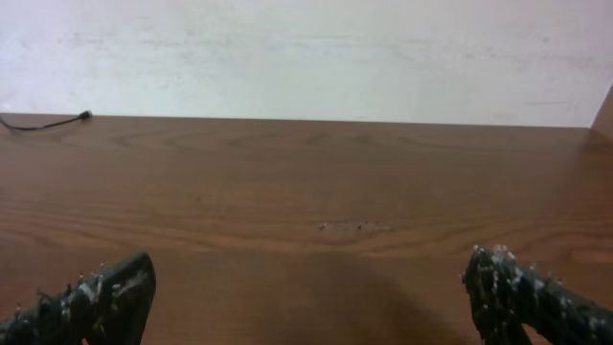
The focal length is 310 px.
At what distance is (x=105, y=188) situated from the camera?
1.364 ft

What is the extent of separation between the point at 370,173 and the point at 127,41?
1.588 feet

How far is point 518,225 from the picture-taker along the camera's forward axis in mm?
364

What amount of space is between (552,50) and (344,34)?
14.42 inches

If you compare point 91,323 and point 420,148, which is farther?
point 420,148

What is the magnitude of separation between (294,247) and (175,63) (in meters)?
0.431

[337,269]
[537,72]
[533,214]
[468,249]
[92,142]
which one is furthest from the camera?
[537,72]

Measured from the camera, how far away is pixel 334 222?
1.197 feet

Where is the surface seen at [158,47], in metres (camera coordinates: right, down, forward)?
(-0.261, -0.222, 0.555)

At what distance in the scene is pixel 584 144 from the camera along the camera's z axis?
1.804 feet

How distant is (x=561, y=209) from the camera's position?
0.390m

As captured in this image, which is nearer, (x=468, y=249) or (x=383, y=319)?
(x=383, y=319)

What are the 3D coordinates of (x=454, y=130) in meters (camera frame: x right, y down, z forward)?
(0.288, -0.076, 0.591)

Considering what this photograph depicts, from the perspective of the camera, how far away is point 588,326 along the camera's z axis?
0.061 m

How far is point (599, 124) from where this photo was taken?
58.4cm

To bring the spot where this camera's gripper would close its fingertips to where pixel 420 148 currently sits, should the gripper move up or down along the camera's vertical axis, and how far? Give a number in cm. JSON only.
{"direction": "up", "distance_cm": 7.3}

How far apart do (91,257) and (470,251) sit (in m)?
0.394

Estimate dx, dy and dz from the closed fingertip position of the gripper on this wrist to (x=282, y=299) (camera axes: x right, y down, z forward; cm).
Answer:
(-1.9, 8.0, 18.3)

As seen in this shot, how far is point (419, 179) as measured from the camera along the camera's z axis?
44.4 centimetres

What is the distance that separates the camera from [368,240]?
34.1cm

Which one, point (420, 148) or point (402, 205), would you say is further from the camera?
point (420, 148)

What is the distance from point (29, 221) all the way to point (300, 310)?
0.333m

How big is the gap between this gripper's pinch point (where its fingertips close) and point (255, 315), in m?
0.195

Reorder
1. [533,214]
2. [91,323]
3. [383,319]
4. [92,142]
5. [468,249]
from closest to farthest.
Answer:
[91,323] → [383,319] → [468,249] → [533,214] → [92,142]

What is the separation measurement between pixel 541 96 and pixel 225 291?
65.1cm

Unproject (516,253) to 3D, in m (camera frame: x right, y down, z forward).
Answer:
(0.226, 0.088, 0.326)

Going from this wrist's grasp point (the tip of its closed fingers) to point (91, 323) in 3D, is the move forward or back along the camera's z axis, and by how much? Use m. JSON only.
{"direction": "back", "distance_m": 0.027}
